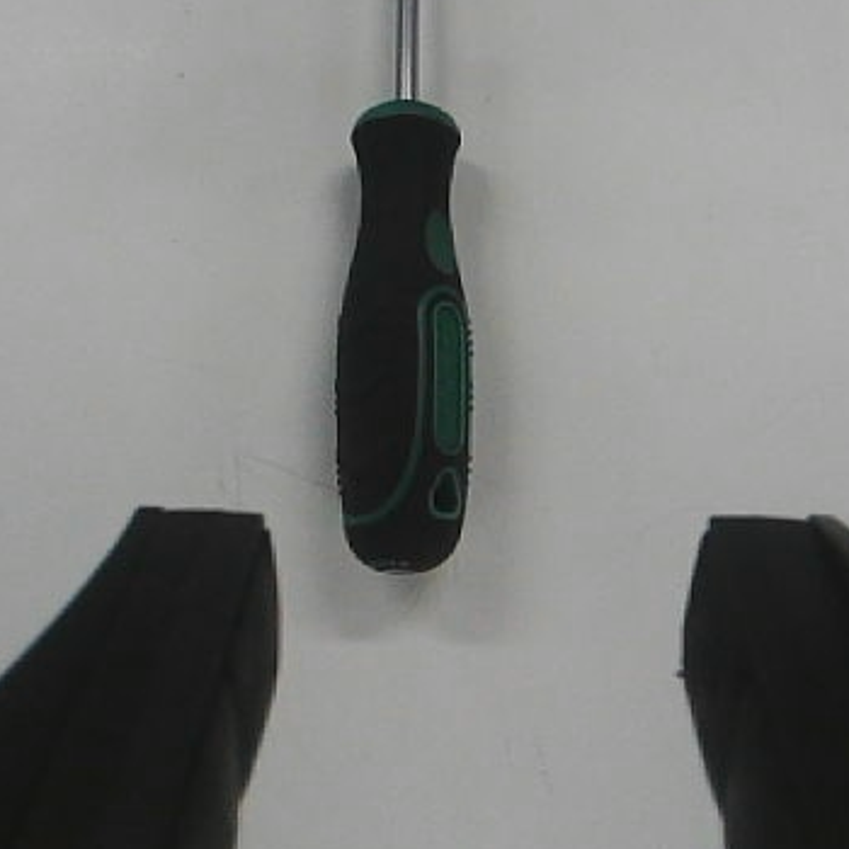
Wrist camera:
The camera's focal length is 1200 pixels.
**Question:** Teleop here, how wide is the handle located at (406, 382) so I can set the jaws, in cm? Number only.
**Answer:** 2.8

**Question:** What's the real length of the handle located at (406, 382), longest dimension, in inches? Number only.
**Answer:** 4.3

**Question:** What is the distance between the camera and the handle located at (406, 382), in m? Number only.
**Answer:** 0.260

